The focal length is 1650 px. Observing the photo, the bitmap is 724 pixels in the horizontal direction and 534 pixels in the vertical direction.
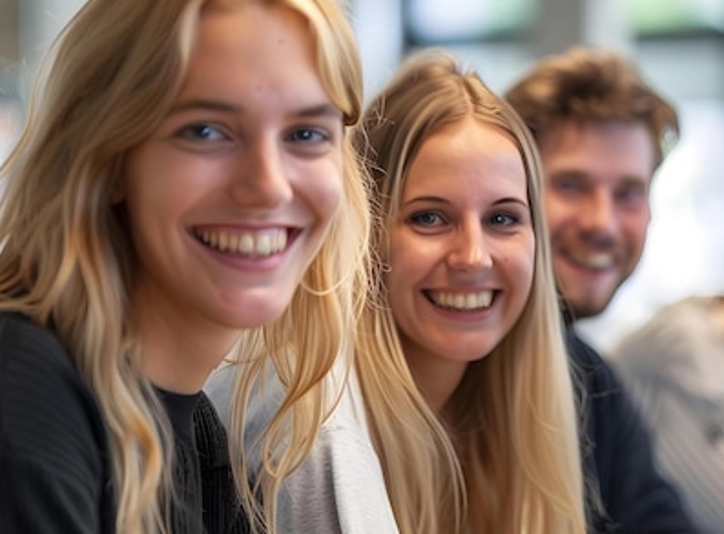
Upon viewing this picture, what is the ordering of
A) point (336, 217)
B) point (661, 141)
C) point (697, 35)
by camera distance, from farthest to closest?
point (697, 35) > point (661, 141) > point (336, 217)

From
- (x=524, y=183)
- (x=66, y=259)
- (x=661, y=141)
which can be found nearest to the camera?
(x=66, y=259)

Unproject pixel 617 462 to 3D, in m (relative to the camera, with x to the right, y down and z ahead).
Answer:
(0.38, 0.29, 2.43)

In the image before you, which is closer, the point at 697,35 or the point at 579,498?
the point at 579,498

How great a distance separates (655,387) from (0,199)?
1.88 meters

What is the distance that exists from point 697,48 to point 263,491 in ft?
23.1

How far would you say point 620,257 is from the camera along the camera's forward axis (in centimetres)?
277

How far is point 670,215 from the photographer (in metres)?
7.99

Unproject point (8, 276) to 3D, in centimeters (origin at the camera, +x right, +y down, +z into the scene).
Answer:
(-27, 1, 126)

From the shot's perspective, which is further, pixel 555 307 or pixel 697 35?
pixel 697 35

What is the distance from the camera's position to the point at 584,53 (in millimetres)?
2742

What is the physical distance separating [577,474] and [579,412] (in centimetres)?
33

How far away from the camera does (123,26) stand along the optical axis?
1238 millimetres

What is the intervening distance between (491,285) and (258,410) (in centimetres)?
35

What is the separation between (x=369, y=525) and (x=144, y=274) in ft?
1.07

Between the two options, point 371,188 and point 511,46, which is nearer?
point 371,188

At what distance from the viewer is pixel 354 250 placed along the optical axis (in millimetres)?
1489

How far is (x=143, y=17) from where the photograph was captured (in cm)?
124

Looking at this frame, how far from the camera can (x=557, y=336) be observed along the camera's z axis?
1871 mm

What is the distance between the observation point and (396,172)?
5.76 feet

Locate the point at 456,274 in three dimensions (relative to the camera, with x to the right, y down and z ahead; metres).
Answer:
(0.10, 0.01, 1.75)

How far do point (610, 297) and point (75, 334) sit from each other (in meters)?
1.72

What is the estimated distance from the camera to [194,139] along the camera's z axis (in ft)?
4.07
